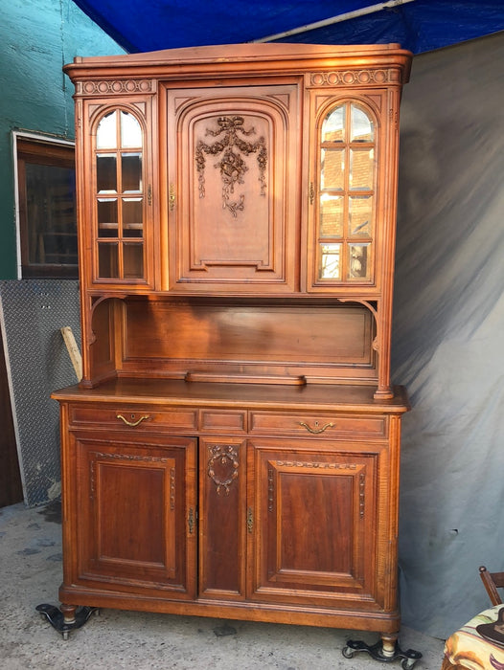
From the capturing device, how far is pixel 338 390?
290 cm

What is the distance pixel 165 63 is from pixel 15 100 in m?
1.98

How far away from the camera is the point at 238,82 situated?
8.90 feet

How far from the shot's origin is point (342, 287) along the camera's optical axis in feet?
8.79

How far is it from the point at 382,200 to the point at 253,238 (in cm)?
58

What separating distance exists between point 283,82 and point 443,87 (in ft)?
2.91

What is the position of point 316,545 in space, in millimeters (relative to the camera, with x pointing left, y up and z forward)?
(-276, -896, 2650)

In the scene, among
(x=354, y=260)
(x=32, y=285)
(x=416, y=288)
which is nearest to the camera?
(x=354, y=260)

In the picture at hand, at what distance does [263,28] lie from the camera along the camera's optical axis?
3428mm

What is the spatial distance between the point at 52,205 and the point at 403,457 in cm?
304

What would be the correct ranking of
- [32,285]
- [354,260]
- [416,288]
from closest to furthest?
[354,260], [416,288], [32,285]

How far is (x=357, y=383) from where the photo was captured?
307 cm

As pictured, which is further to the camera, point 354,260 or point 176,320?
point 176,320

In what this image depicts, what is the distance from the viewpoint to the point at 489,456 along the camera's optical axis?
9.74 feet

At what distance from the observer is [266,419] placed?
2.65m

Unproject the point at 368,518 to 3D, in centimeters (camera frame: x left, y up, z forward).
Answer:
(-49, -77, 261)

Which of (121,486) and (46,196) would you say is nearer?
(121,486)

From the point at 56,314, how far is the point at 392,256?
2697mm

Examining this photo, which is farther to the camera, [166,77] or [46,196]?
[46,196]

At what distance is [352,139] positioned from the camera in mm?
2627

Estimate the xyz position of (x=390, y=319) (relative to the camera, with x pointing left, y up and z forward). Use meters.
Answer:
(-0.59, 0.07, 2.64)

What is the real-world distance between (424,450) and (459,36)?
1.99m

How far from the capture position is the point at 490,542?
2.96 metres
